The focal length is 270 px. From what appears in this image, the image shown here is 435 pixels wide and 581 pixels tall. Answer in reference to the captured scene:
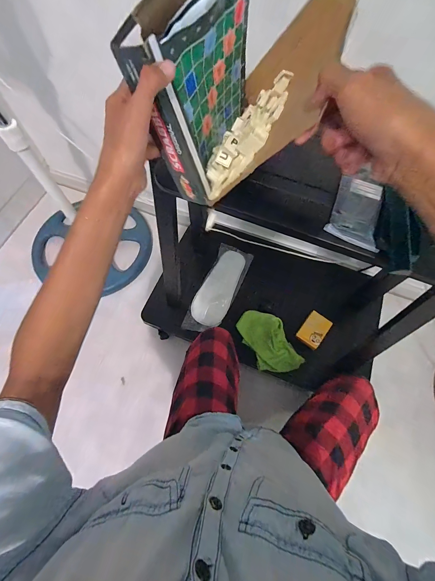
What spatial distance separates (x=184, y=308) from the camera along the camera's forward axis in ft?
2.881

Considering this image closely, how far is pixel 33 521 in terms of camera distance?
0.211 m

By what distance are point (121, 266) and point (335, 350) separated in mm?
739

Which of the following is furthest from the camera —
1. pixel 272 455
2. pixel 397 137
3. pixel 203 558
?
pixel 272 455

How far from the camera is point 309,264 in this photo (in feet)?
3.079

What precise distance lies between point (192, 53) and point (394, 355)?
2.995 ft

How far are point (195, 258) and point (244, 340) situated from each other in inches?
11.71

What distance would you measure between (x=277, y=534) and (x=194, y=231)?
75.4 cm

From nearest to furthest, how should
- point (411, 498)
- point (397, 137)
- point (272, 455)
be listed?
point (397, 137) → point (272, 455) → point (411, 498)

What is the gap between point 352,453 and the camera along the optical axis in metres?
0.558

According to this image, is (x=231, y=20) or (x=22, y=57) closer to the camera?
(x=231, y=20)

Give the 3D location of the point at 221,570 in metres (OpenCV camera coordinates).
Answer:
(0.003, 0.202, 0.196)

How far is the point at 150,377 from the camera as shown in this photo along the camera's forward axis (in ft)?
2.750

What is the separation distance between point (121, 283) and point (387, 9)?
0.892 m

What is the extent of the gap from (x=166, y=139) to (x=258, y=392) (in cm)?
66.1

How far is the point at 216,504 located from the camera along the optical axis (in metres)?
0.255

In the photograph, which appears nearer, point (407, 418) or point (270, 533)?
point (270, 533)

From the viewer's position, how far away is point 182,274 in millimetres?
868

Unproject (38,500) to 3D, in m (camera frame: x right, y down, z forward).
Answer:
(-0.145, 0.170, 0.220)

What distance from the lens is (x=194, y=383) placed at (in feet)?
2.018

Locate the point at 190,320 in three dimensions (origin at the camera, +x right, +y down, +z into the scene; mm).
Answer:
(-82, 89, 811)

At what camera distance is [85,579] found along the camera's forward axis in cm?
18.0

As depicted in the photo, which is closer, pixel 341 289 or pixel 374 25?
pixel 374 25
